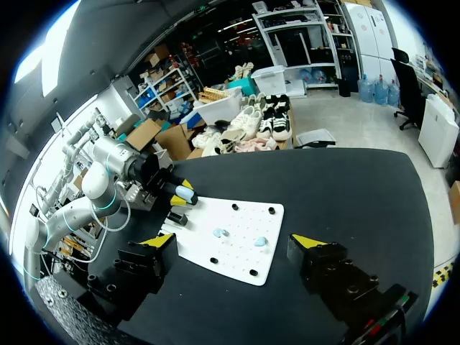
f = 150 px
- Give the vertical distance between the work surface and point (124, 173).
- 0.161 metres.
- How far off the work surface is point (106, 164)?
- 0.212 metres.
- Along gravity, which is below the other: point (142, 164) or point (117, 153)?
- Point (142, 164).
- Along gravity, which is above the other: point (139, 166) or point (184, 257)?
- Point (139, 166).
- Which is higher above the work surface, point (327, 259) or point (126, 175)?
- Point (327, 259).
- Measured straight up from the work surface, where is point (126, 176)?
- 0.151 metres.
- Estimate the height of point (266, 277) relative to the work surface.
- 0.000 metres.
